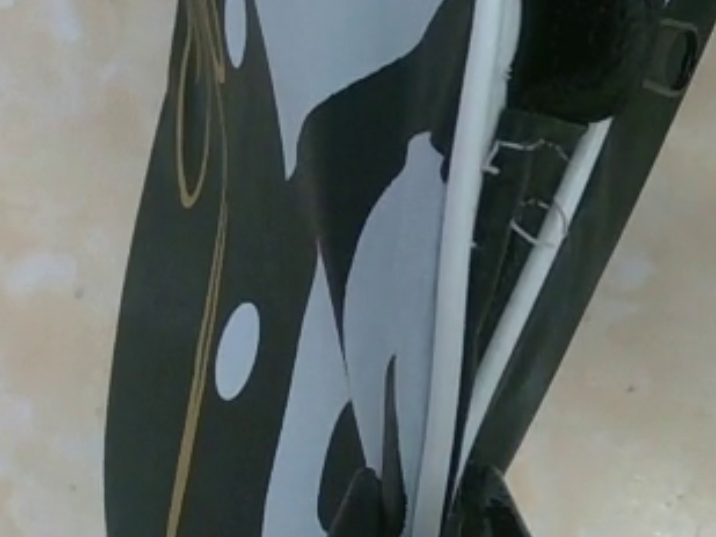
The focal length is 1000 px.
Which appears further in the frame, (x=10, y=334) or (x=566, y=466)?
(x=10, y=334)

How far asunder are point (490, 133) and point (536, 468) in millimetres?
214

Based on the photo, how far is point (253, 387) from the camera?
0.641 feet

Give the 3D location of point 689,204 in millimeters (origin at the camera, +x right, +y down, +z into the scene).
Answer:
(101, -19, 300)

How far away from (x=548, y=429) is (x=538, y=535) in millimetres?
33

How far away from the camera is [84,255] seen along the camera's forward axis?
0.34m

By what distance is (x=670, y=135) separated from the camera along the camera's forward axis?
0.30 metres

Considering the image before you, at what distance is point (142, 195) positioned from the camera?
1.096 feet

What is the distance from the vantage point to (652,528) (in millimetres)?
289

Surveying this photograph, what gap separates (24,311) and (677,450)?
0.21m

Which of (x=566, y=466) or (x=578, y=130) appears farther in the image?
(x=566, y=466)

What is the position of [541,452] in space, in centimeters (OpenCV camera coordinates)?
(5.6, 5.6, 29.9)

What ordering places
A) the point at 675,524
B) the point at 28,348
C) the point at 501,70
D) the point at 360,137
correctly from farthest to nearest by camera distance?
the point at 28,348 → the point at 675,524 → the point at 360,137 → the point at 501,70

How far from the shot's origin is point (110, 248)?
13.22 inches

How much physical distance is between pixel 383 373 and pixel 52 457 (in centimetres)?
24.1

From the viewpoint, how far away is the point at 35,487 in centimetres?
33.0

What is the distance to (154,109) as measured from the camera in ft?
1.11
